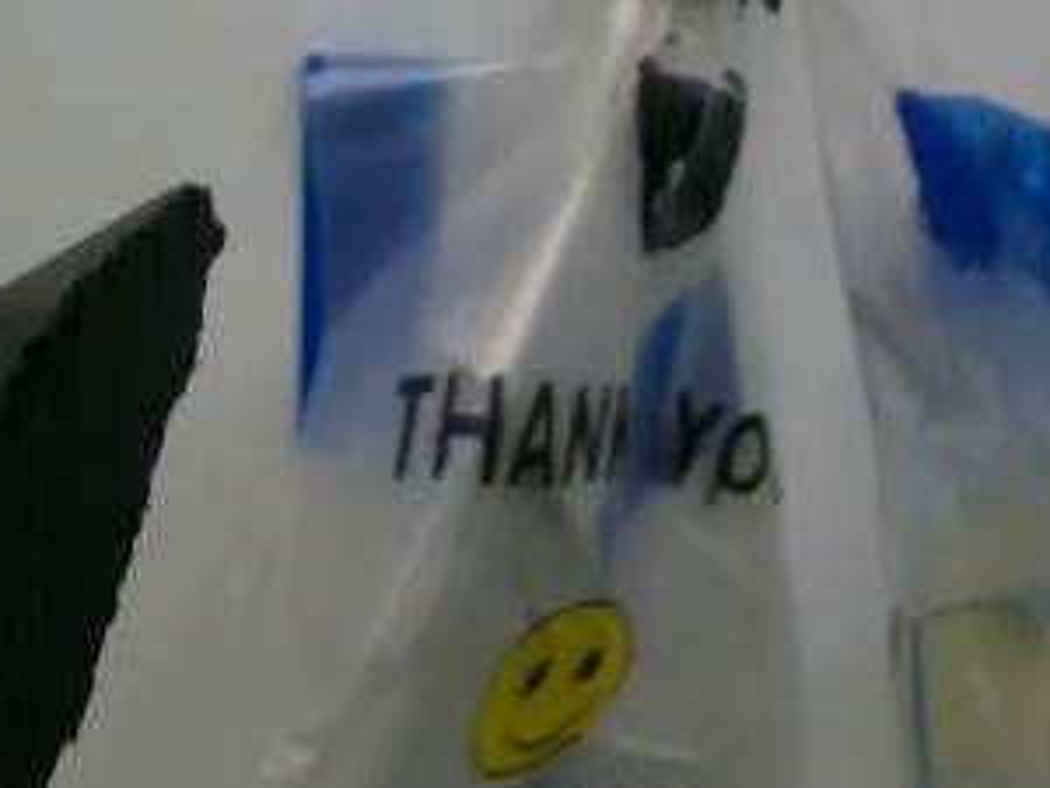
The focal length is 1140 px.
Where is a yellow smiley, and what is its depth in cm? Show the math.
Location: (554, 677)
Opposite edges: (474, 764), (625, 613)
Span in the image = sqrt((625 - 474)^2 + (764 - 613)^2) = 214 px
Real span ≈ 8.5 cm
Distance from the camera = focal length * real span / span in the image = 1140 * 8.5 / 214 = 45.3 cm
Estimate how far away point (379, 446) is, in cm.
42.5
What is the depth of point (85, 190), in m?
0.40
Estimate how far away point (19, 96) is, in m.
0.38
